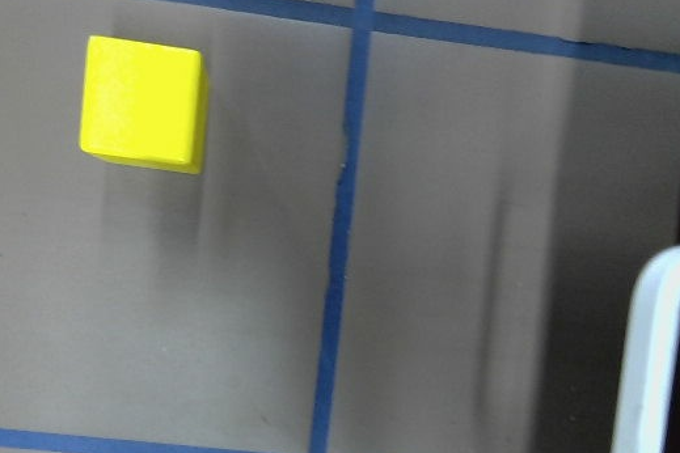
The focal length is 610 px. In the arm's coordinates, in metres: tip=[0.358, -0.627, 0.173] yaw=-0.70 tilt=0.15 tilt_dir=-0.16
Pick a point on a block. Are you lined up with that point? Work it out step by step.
Block: pixel (144, 90)
Where the gripper would land: (289, 305)
Offset right in the picture ≈ -0.067 m
Offset up in the picture ≈ 0.106 m
Picture right, in the arm's axes = (cos(yaw), sin(yaw)) = (cos(-0.70), sin(-0.70)) = (0.765, -0.644)
Picture up, in the arm's axes = (-sin(yaw), cos(yaw)) = (0.644, 0.765)
Move = offset right · picture right + offset up · picture up = -0.067 · (0.765, -0.644) + 0.106 · (0.644, 0.765) = (0.017, 0.124) m
Goal = tip + move = (0.358, -0.627) + (0.017, 0.124) = (0.375, -0.503) m
Distance to move = √(0.017² + 0.124²) = 0.125 m
Lined up (within 0.02 m)? 0.125 ≥ 0.02, so no
